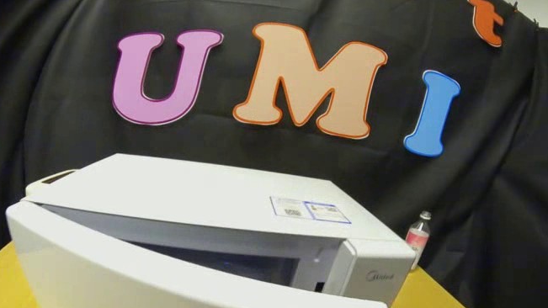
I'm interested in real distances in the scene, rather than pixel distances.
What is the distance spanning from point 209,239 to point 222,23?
2.039 feet

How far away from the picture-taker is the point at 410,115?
2.199ft

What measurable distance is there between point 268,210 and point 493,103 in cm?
86.7

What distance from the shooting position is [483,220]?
0.727m

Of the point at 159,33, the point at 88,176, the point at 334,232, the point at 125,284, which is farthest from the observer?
the point at 159,33

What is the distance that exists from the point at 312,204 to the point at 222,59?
49.4 centimetres

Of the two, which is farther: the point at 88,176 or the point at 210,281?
the point at 88,176

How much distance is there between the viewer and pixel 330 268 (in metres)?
0.238

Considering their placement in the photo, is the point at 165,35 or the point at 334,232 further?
the point at 165,35

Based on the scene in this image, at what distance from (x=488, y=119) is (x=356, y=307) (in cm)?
87.8

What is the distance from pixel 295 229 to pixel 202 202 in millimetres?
101

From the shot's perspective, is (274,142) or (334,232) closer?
(334,232)

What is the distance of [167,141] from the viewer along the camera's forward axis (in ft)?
2.121

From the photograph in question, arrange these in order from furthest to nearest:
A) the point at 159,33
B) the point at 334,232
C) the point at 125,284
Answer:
1. the point at 159,33
2. the point at 334,232
3. the point at 125,284

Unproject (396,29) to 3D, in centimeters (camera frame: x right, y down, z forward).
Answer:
(32.0, -42.6, 63.9)

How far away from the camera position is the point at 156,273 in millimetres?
124

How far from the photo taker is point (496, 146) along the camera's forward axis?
70.2cm

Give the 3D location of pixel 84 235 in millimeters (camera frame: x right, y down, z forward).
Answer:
(-129, 50, 139)

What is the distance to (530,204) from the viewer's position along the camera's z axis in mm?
562

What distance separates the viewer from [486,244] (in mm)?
700

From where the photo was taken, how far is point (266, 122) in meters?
0.641

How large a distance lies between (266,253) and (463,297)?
106.2 cm

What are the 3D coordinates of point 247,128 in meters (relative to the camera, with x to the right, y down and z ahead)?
(-0.065, -0.071, 0.644)
